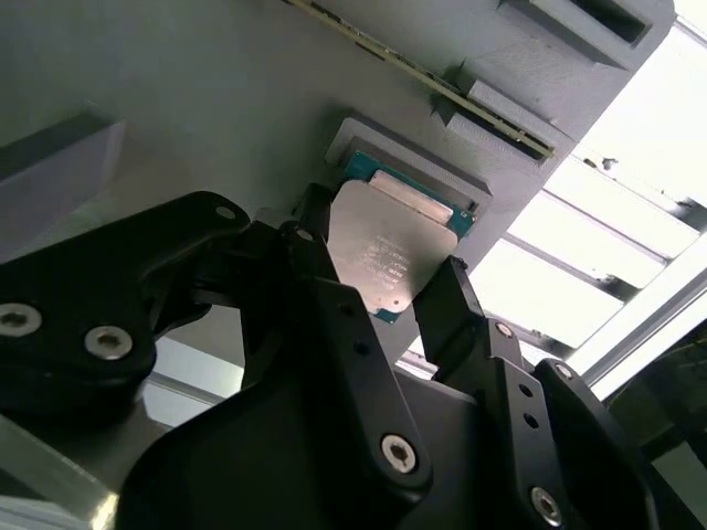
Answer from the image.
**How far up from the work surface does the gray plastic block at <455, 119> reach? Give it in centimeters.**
3.0 cm

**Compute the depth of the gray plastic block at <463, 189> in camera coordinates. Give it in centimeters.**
14.8 cm

